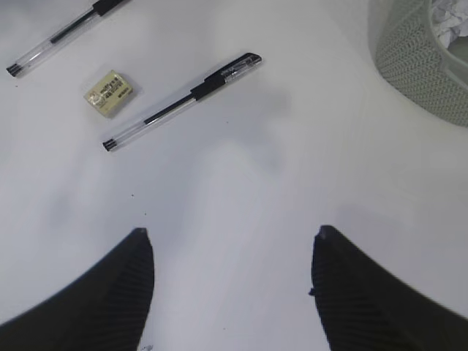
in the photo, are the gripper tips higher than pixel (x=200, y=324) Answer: yes
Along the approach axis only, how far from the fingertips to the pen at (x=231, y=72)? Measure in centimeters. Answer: 21.4 cm
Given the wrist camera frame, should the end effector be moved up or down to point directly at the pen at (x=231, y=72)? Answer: up
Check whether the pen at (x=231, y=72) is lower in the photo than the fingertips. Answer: no
